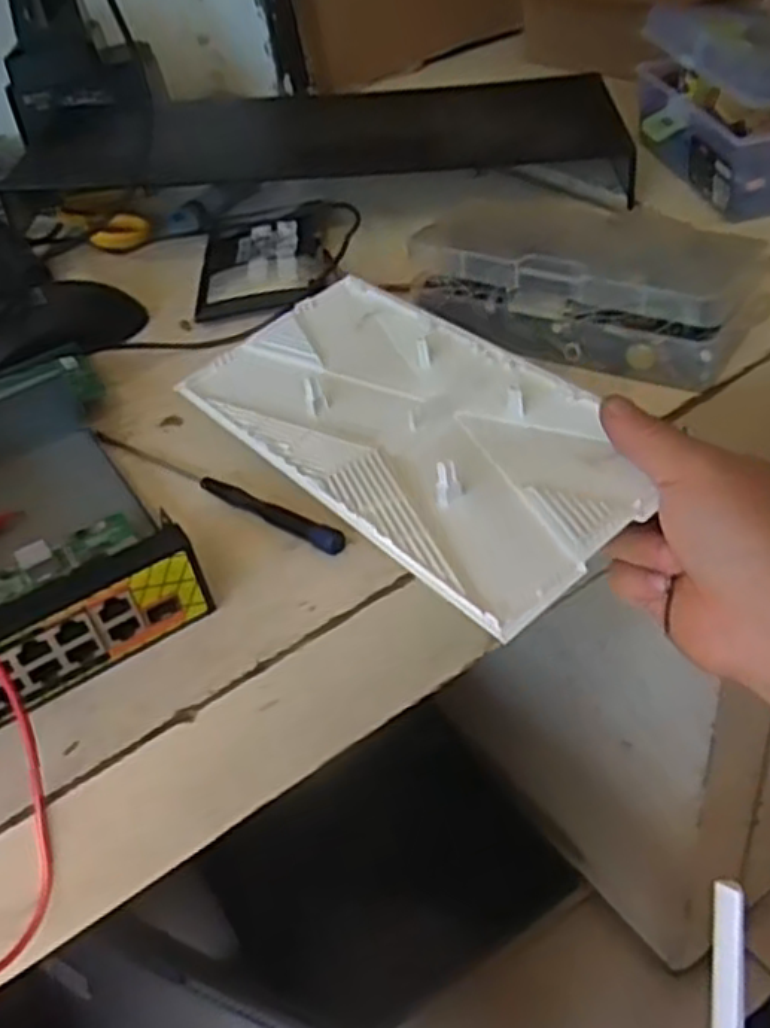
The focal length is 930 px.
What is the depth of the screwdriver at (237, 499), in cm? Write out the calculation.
Edge pixels: (98, 430), (342, 551)
True size parallel to the image plane ≈ 13.7 cm
Apparent size = √((342 − 98)² + (551 − 430)²) = 272 px
Depth = focal length × true size / apparent size = 930 × 13.7 / 272 = 46.8 cm
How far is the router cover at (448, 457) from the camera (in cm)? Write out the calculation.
Edge pixels: (269, 324), (587, 572)
True size parallel to the image plane ≈ 19.2 cm
Apparent size = √((587 − 269)² + (572 − 324)²) = 403 px
Depth = focal length × true size / apparent size = 930 × 19.2 / 403 = 44.3 cm
